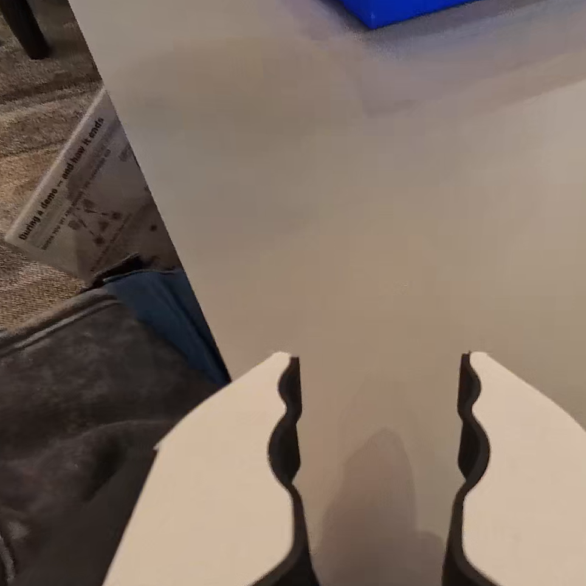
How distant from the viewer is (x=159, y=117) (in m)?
0.335

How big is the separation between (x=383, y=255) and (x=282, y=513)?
0.176 meters

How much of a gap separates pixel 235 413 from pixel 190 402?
0.245 m

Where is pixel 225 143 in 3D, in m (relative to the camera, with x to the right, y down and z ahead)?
(-0.033, -0.077, 0.310)

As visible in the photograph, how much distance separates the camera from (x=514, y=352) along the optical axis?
0.624 ft

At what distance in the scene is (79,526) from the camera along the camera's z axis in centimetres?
7.7

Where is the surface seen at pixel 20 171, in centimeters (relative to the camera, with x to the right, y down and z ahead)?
(-73.7, -30.2, 165.7)

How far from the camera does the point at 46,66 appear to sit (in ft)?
6.684

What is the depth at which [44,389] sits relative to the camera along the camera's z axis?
0.316m

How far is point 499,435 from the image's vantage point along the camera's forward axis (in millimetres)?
86

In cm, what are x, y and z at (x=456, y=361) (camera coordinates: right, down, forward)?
(6.8, 2.9, 19.1)

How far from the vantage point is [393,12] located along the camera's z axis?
0.370 meters

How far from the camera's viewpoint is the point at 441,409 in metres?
0.178

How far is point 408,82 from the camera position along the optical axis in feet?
1.085
